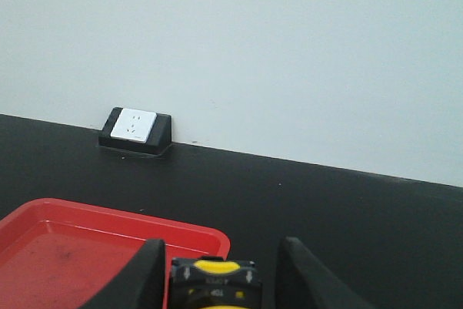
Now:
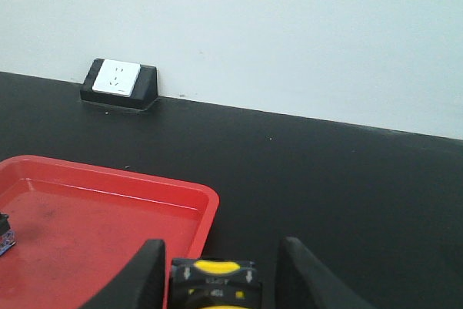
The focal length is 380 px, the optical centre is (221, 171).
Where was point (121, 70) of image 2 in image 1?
[138, 118]
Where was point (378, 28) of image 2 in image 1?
[382, 82]
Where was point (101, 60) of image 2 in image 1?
[120, 109]
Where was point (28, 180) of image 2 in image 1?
[47, 223]
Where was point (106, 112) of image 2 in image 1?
[123, 157]
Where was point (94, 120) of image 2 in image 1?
[111, 165]
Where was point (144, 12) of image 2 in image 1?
[161, 66]
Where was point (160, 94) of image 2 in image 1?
[173, 140]
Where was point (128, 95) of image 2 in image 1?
[144, 141]
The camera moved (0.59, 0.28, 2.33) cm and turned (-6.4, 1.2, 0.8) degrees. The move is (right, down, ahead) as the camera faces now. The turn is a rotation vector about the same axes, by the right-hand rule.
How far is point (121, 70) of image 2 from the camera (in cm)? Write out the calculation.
In image 1: (138, 118)
Lens distortion: small
Without the rotation = (138, 118) rotated by (6.4, -1.2, -0.8) degrees = (127, 75)
Disparity in x = 127 − 121 = 6 px, too small to triangulate
Estimated depth ≈ 84.6 cm
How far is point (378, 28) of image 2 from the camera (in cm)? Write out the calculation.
In image 1: (382, 82)
Lens distortion: small
Without the rotation = (382, 82) rotated by (6.4, -1.2, -0.8) degrees = (376, 35)
Disparity in y = 35 − 28 = 7 px, too small to triangulate
Estimated depth ≈ 73.2 cm
